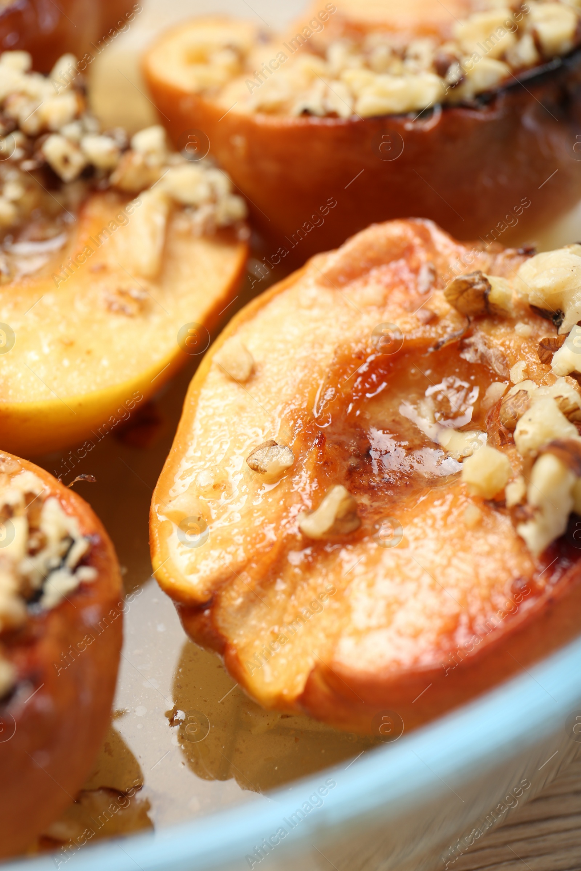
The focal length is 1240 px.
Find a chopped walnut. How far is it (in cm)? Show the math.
Pixel: (479, 294)
Edges: (444, 292), (511, 298)
Span in pixels = √((511 - 444)² + (298 - 292)²) = 67 px
Actual span ≈ 1.1 cm
Distance = focal length · actual span / span in pixels = 1240 · 1.1 / 67 = 20.4 cm
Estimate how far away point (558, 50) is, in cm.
23.8
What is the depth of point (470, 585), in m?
0.175
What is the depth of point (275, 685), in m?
0.181
